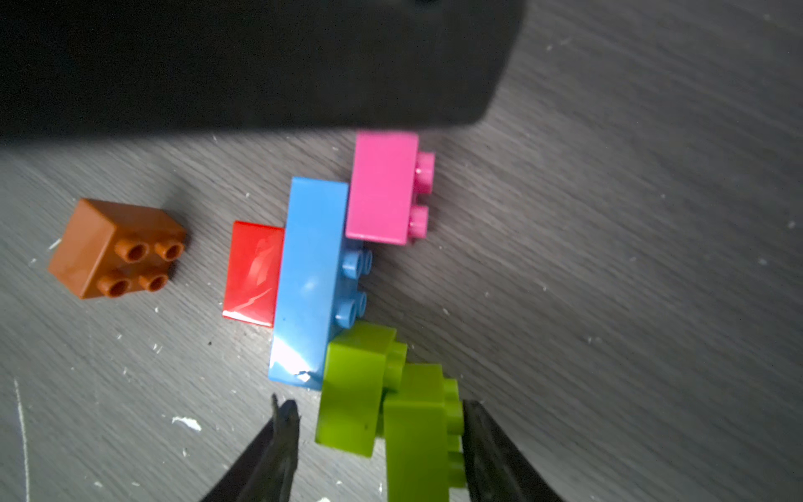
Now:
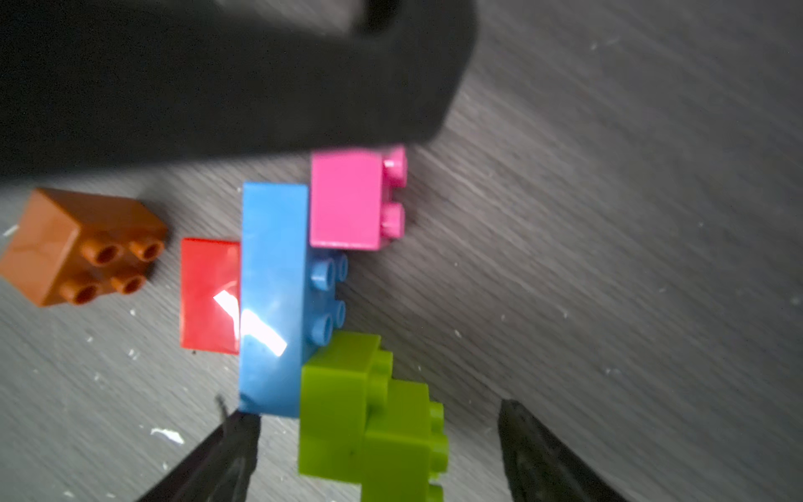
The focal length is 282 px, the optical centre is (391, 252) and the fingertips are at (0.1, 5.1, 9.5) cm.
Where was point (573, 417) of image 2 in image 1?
[560, 387]
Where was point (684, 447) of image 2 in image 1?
[670, 411]
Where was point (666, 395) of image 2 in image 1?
[647, 359]
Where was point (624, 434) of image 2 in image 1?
[611, 401]
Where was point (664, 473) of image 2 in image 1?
[654, 438]
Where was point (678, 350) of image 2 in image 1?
[655, 315]
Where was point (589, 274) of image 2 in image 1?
[563, 248]
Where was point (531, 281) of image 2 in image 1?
[510, 259]
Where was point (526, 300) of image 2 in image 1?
[507, 276]
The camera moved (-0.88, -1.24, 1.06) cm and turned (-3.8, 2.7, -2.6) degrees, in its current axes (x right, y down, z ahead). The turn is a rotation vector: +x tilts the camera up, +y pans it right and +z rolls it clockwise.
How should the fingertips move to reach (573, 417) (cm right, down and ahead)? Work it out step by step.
Match in image 1: (560, 387)
Lens distortion: small
With the camera's turn undone = (560, 387) rotated by (3.8, -2.7, 2.6) degrees = (532, 368)
Disparity in y = 368 - 417 = -49 px
Pixels from centre = 368 - 252 = 116 px
Depth = (focal length * move down - pixels from centre * move ahead) / disparity = (282 * (-1.24) - 116 * 1.06) / (-49) = (-349.68 - 122.96) / (-49) = -472.64 / (-49) = 9.6 cm
Right of the camera ≈ 6.3 cm
Down from the camera ≈ 5.3 cm
From the fingertips = (right, down, depth) - fingertips = (6.3, 5.3, 9.6) - (0.1, 5.1, 9.5) = (6.2, 0.2, 0.1) cm
Between the fingers? no
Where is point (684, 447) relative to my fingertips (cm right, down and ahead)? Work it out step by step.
Match in image 1: (670, 411)
Lens distortion: small
With the camera's turn undone = (670, 411) rotated by (3.8, -2.7, 2.6) degrees = (630, 392)
Disparity in y = 392 - 447 = -55 px
Pixels from centre = 392 - 252 = 140 px
Depth = (focal length * move down - pixels from centre * move ahead) / disparity = (282 * (-1.24) - 140 * 1.06) / (-55) = (-349.68 - 148.4) / (-55) = -498.08 / (-55) = 9.1 cm
Right of the camera ≈ 9.6 cm
Down from the camera ≈ 5.9 cm
From the fingertips = (right, down, depth) - fingertips = (9.6, 5.9, 9.1) - (0.1, 5.1, 9.5) = (9.5, 0.8, -0.4) cm
Between the fingers? no
